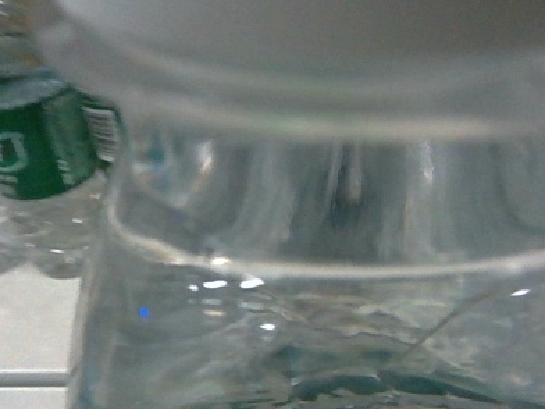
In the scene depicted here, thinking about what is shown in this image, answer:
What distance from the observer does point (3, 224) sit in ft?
1.138

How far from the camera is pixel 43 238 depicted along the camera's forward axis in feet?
1.085

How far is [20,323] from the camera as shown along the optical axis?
314 mm

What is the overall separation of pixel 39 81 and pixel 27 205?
72 millimetres

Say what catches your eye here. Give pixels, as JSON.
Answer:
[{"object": "clear ribbed water bottle", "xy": [374, 374]}]

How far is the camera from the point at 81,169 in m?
0.313

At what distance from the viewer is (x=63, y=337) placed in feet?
0.977

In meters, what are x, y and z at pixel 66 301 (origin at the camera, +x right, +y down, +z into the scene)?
(-0.124, 0.059, 0.326)

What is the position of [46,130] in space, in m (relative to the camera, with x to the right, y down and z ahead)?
(-0.119, -0.039, 0.293)

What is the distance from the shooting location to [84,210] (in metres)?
0.322

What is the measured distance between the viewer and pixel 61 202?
31.4 centimetres

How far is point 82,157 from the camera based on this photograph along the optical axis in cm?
31.1
